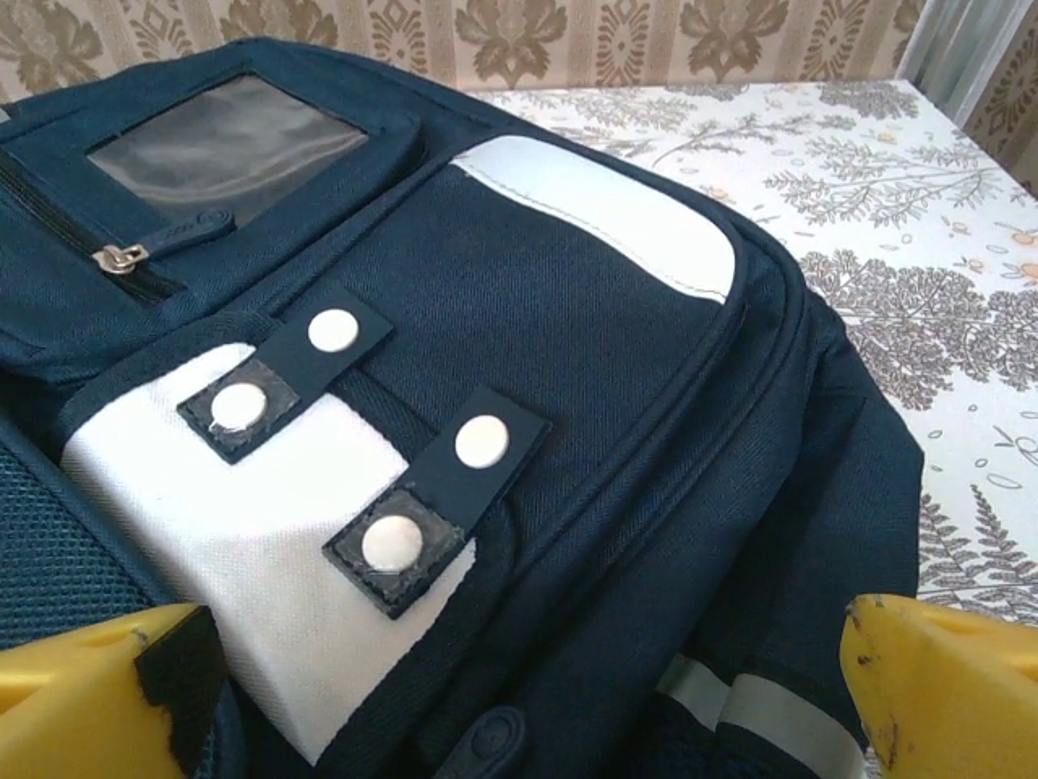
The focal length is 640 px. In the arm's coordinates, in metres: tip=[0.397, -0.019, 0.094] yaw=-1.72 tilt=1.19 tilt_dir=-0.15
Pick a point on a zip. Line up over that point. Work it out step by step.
Zip: at (120, 263)
Spot straight below the gripper: (532, 759)
Offset right in the picture: about -0.118 m
Offset up in the picture: about 0.118 m
Picture right, in the arm's axes = (cos(yaw), sin(yaw)) = (cos(-1.72), sin(-1.72)) = (-0.149, -0.989)
Picture up, in the arm's axes = (-sin(yaw), cos(yaw)) = (0.989, -0.149)
Move = offset right * picture right + offset up * picture up = -0.118 * (-0.149, -0.989) + 0.118 * (0.989, -0.149) = (0.134, 0.099) m
Target = tip + move = (0.397, -0.019) + (0.134, 0.099) = (0.531, 0.080) m
Distance to move = sqrt(0.134^2 + 0.099^2) = 0.167 m
Already lined up (within 0.02 m)? 0.167 >= 0.02, so no
